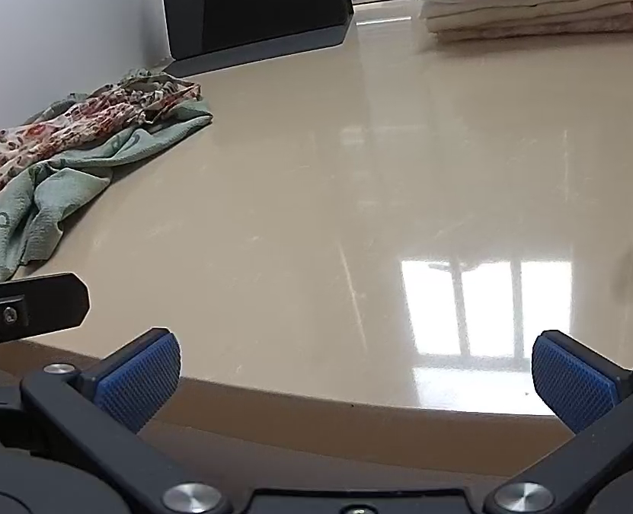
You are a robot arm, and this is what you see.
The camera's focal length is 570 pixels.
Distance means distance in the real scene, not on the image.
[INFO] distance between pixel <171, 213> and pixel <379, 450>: 0.24 m
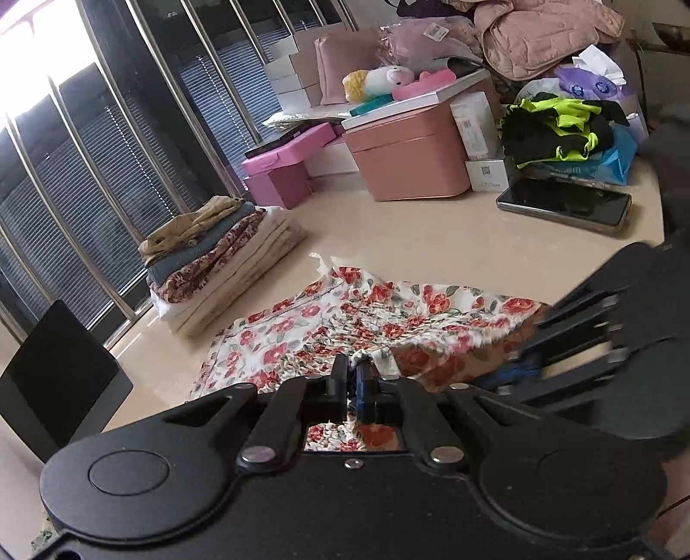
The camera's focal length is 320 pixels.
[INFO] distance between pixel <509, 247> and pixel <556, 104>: 0.21 m
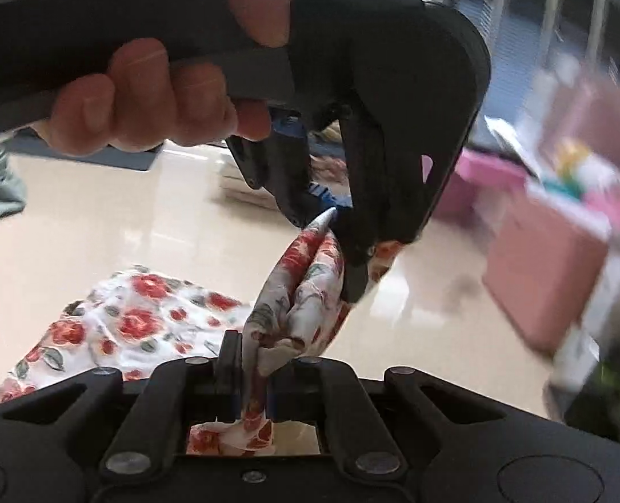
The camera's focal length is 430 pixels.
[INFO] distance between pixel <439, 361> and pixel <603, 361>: 0.18 m
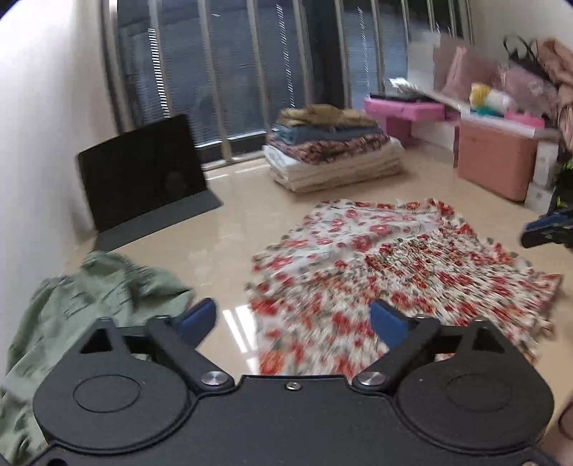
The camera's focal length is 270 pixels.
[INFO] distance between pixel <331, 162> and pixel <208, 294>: 0.31 m
